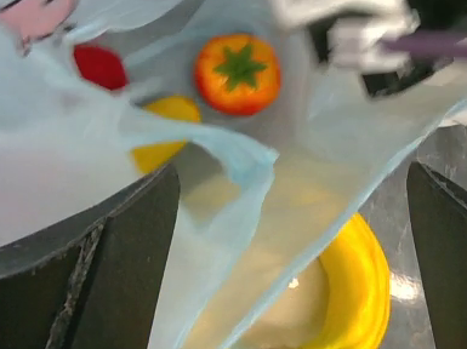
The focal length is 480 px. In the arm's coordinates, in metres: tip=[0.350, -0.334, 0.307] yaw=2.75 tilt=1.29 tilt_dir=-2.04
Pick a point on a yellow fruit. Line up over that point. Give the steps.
Yellow fruit: pixel (347, 342)
Going straight down, the gripper lands at: (204, 264)
Error right in the picture ≈ 0.108 m
Error up in the picture ≈ -0.060 m
Picture right, in the arm's axes = (cos(yaw), sin(yaw)) = (cos(2.75), sin(2.75)) = (-0.924, 0.382)
Picture up, in the arm's axes = (-sin(yaw), cos(yaw)) = (-0.382, -0.924)
Move = error right × picture right + error up × picture up = 0.108 × (-0.924, 0.382) + (-0.060) × (-0.382, -0.924) = (-0.077, 0.097) m
Target = tip + move = (0.350, -0.334) + (-0.077, 0.097) = (0.273, -0.237) m
Length of the move = √((-0.077)² + 0.097²) = 0.124 m
Lined up before the move (within 0.02 m)? 0.124 ≥ 0.02, so no
